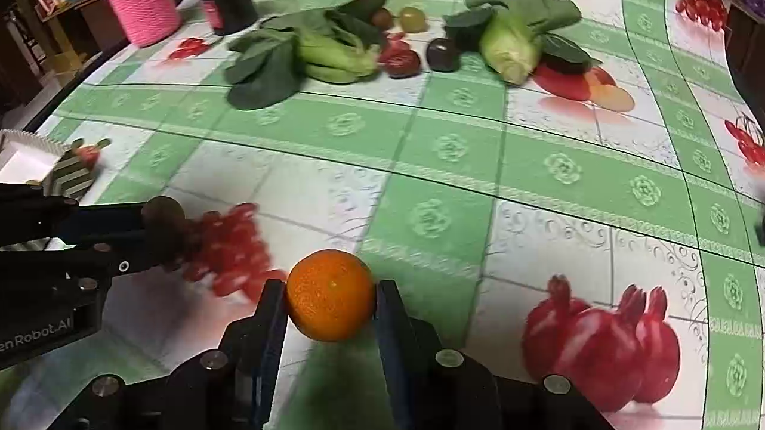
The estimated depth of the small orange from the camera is 108 mm.
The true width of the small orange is 27 mm.
